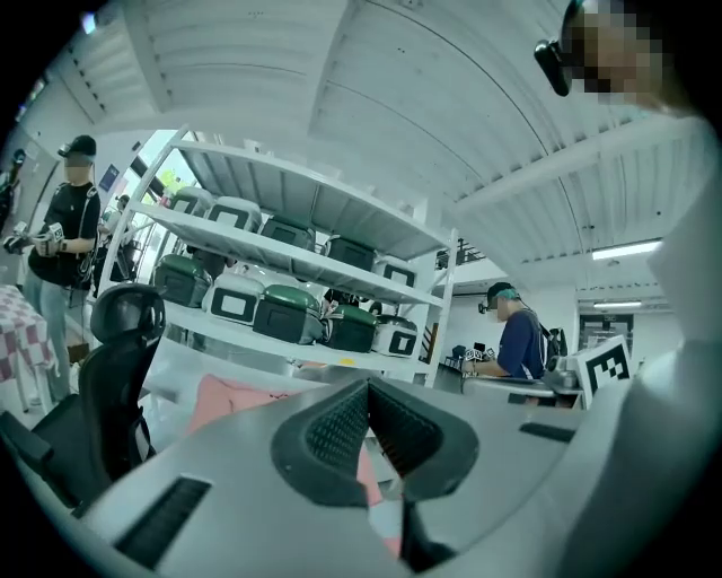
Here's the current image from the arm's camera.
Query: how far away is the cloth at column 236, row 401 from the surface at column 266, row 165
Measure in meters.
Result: 1.06 m
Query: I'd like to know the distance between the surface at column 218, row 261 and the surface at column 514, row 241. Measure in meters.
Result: 3.76 m
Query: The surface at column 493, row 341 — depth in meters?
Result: 3.33 m
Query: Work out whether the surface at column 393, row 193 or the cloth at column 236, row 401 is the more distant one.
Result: The surface at column 393, row 193
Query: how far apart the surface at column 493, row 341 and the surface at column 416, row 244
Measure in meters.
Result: 3.71 m
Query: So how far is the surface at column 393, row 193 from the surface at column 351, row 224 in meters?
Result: 0.90 m
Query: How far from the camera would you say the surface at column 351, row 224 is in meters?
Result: 1.18 m
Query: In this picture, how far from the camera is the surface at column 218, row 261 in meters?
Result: 1.30 m
